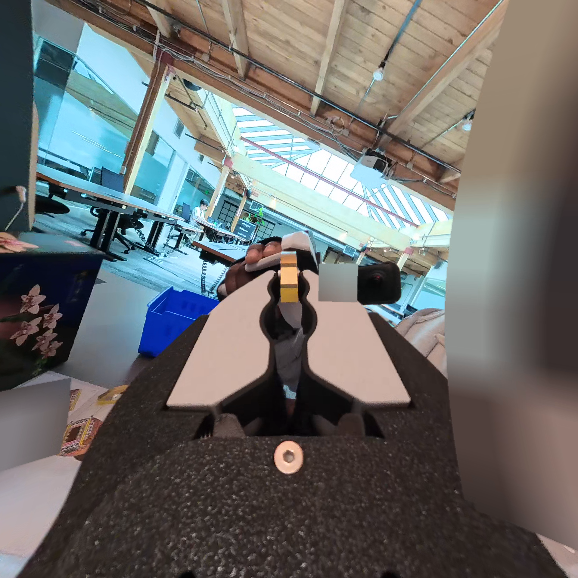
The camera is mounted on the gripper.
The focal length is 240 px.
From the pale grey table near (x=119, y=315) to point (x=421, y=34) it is 355.1cm.
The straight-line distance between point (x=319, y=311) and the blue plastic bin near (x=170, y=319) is 44.2cm.
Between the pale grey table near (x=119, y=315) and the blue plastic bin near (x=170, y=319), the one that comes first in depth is the blue plastic bin.
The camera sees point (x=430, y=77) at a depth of 274.8cm.
